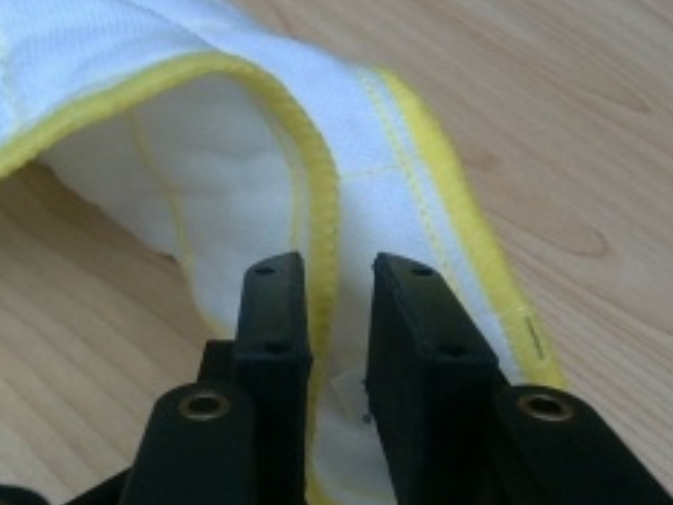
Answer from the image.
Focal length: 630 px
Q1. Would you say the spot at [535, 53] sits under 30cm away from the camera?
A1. Yes

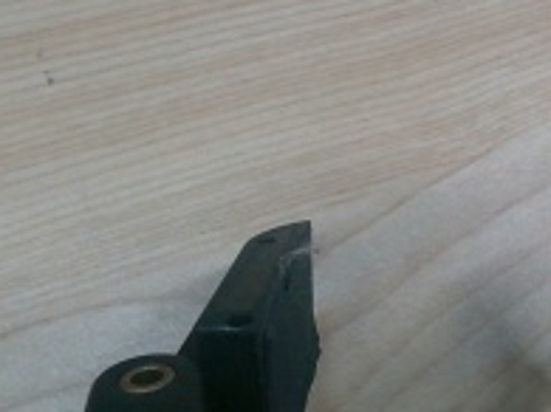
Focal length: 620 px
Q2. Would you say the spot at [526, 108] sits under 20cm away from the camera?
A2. Yes

